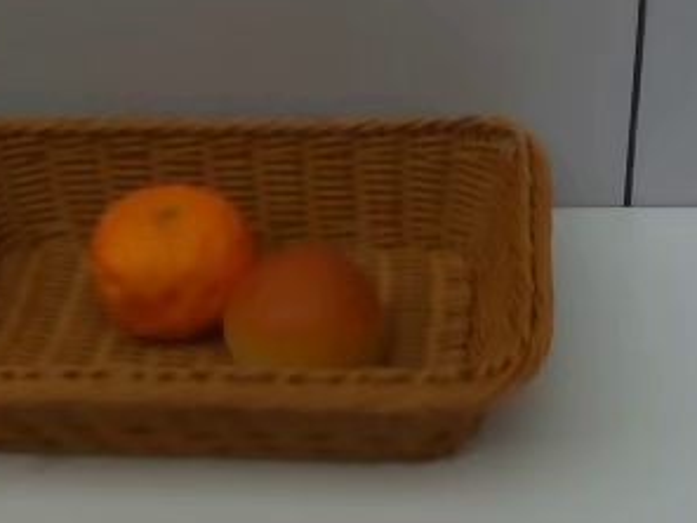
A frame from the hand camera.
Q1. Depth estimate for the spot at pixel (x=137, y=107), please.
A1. 710 mm.

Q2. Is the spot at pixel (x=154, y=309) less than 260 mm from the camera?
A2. No.

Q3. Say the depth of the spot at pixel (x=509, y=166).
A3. 657 mm.

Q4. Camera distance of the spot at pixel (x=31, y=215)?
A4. 707 mm.

